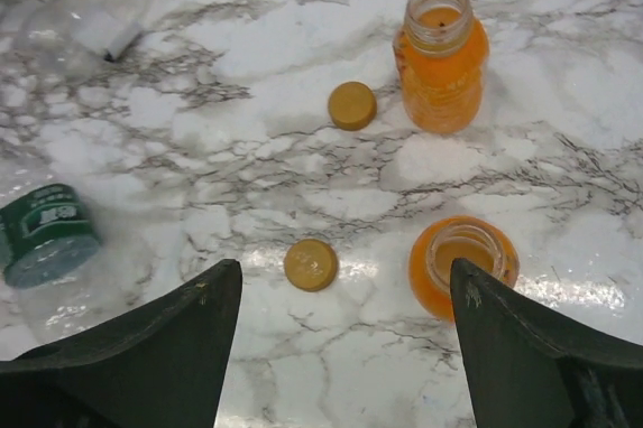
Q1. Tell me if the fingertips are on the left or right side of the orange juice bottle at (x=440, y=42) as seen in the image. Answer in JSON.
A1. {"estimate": "left"}

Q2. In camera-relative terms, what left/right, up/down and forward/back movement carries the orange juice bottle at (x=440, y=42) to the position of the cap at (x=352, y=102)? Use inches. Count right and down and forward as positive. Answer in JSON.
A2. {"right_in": -2.1, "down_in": 0.4, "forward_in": 4.1}

